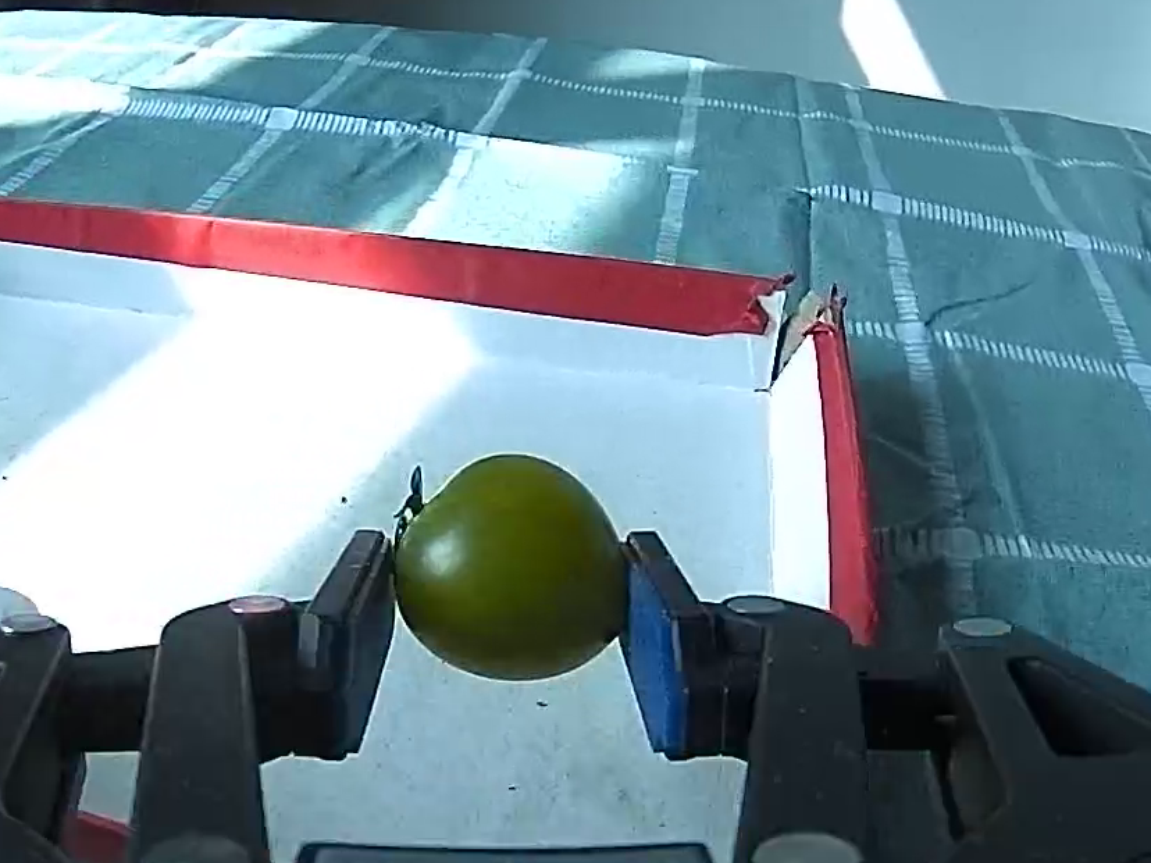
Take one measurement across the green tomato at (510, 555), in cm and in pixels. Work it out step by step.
Physical size ≈ 3.0 cm
Edge pixels: (510, 455), (510, 678)
Size in the image = 678 - 455 = 223 px
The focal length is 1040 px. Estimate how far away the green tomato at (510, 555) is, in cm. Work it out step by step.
Distance from the camera = focal length * physical size / size in the image = 1040 * 3.0 / 223 = 14.0 cm
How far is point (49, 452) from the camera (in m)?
0.27
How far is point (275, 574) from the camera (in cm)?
23.8
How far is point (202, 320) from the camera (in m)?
0.33
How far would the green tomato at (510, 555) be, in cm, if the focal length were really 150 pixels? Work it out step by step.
Distance from the camera = focal length * physical size / size in the image = 150 * 3.0 / 223 = 2.0 cm
